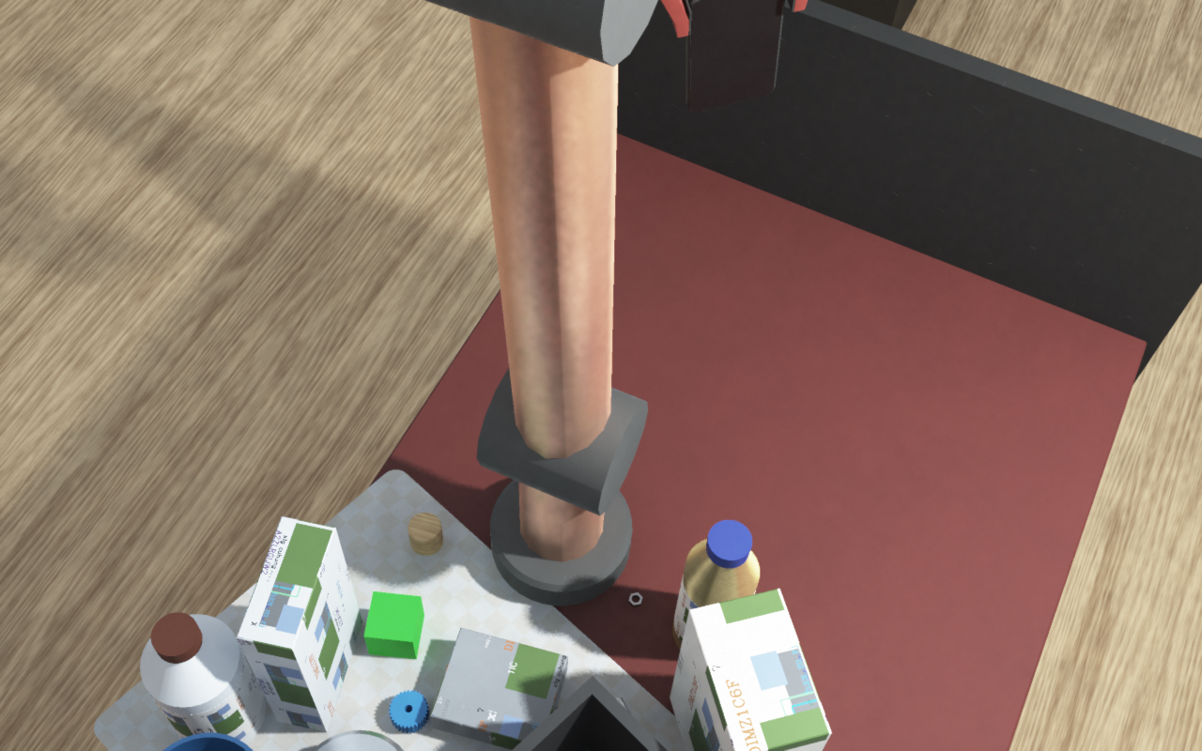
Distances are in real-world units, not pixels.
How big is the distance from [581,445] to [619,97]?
495mm

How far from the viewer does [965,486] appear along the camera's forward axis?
1.148 m

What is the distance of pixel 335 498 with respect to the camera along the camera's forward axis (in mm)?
2053

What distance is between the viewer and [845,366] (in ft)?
3.960

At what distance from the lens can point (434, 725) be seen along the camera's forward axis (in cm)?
101.7

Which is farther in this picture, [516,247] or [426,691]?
[426,691]

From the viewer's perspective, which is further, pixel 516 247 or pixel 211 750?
pixel 211 750

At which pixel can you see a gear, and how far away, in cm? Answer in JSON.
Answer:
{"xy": [411, 717], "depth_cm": 101.4}

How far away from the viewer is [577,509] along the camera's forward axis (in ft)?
3.251

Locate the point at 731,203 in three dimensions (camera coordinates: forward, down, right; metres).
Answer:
(1.299, -0.160, 0.122)

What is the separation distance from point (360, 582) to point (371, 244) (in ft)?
4.230

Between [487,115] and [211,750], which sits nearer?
[487,115]

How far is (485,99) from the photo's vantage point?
0.623 meters

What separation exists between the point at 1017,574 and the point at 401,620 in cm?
48.3

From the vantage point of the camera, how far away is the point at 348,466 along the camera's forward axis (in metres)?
2.082

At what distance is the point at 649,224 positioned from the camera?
1283mm

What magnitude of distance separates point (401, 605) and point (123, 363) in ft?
4.222

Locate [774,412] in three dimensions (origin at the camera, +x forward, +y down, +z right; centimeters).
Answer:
(118.0, 3.1, 14.6)
